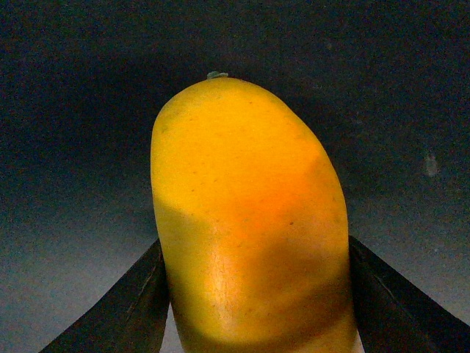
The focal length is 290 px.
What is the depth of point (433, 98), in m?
0.130
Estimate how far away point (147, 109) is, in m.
0.127
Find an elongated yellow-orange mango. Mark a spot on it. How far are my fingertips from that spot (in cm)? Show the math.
Where the fingertips would meet: pixel (258, 245), depth: about 10.0 cm
Elongated yellow-orange mango: pixel (250, 206), depth: about 7.3 cm
Ahead = object depth - fingertip depth = 7.3 - 10.0 = -2.7 cm
Right of the fingertips: about -0.4 cm
Down from the fingertips: about -1.6 cm
Total distance = sqrt(ahead^2 + right^2 + down^2) = sqrt((-2.7)^2 + (-0.4)^2 + (-1.6)^2) = 3.2 cm
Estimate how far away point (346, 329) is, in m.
0.082
